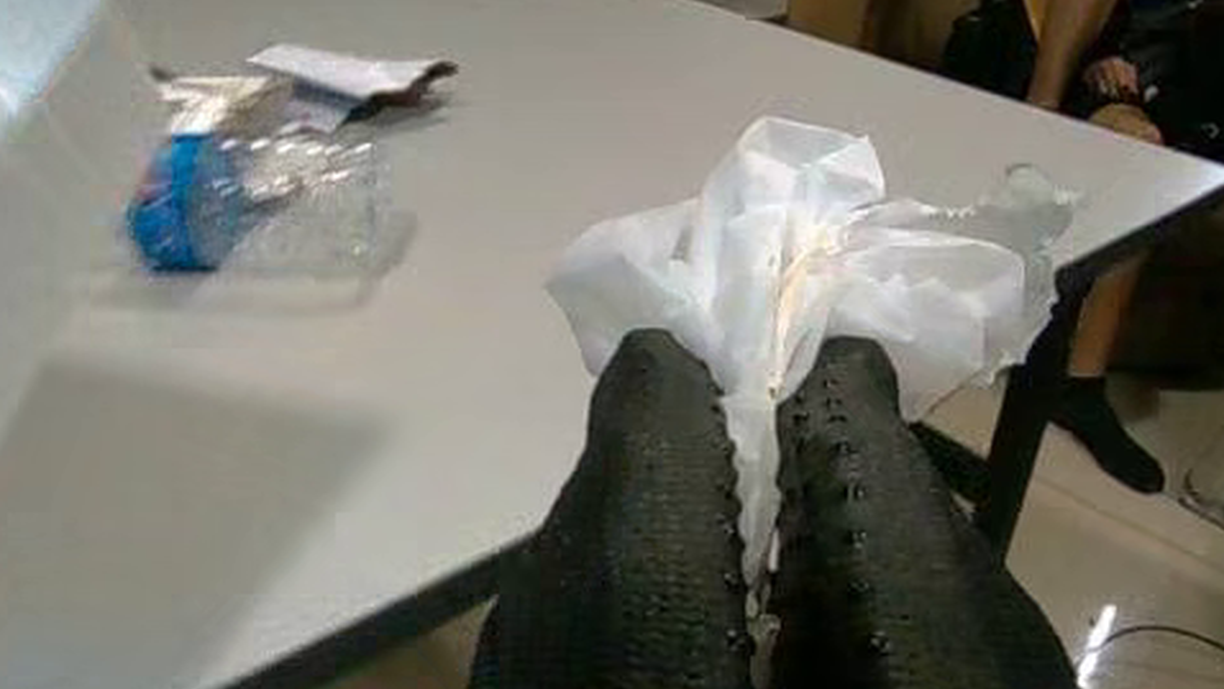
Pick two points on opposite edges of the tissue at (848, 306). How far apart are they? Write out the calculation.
Actual size ≈ 3.2 cm
Endpoints: (730, 149), (927, 411)
Size in the image = sqrt((927 - 730)^2 + (411 - 149)^2) = 328 px
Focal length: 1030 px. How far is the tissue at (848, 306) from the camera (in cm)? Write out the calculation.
Depth = focal length * actual size / size in the image = 1030 * 3.2 / 328 = 10.0 cm
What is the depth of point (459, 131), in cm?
55.0
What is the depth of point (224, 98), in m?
0.460
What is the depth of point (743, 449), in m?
0.085
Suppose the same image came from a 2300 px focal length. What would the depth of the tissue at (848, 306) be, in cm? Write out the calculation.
Depth = focal length * actual size / size in the image = 2300 * 3.2 / 328 = 22.4 cm
